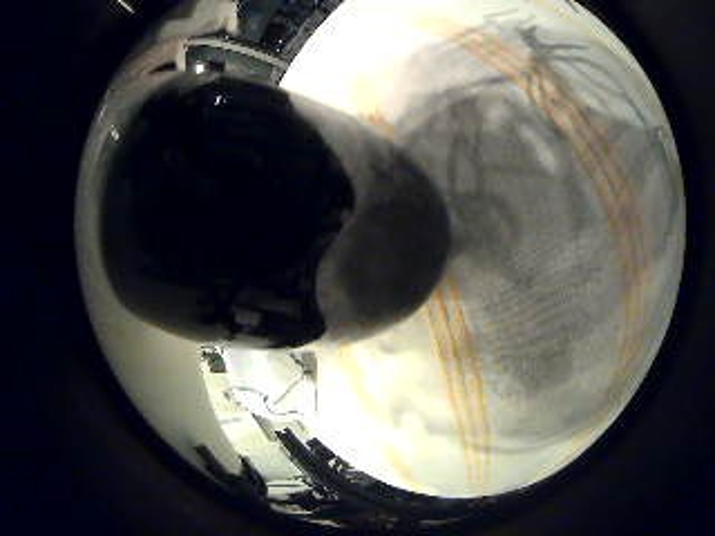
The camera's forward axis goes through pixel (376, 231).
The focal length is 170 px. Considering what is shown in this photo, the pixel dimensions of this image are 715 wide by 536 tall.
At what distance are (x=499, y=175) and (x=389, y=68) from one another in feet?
0.31

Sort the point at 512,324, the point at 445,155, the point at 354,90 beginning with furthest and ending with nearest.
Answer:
the point at 354,90 → the point at 445,155 → the point at 512,324

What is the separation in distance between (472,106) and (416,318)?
0.08 meters

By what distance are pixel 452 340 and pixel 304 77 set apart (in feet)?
1.14

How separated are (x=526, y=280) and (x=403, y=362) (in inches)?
2.32

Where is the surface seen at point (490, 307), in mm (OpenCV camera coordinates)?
(35, 27, 43)

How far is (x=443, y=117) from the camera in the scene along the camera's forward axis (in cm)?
6.0

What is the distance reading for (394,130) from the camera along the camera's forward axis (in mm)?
76

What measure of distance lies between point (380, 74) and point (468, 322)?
0.14m

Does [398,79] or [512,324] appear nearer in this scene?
[512,324]

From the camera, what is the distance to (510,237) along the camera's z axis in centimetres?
4.3

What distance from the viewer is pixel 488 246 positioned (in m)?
0.05

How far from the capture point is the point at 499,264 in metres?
0.04

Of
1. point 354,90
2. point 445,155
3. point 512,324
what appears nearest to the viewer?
point 512,324

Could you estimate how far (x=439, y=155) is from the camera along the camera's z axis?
6.0 centimetres

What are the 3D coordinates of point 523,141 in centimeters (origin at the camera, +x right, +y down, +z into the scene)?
(4.7, -2.5, 4.0)

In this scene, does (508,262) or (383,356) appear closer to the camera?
(508,262)

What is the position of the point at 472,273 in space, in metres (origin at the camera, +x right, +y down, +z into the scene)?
(0.030, 0.017, 0.049)

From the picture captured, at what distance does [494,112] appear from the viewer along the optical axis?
1.83 inches

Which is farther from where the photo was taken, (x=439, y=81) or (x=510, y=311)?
(x=439, y=81)

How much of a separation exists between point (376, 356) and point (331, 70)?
0.24m

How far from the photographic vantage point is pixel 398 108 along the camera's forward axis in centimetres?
7.5

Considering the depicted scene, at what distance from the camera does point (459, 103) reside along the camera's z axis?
0.181ft
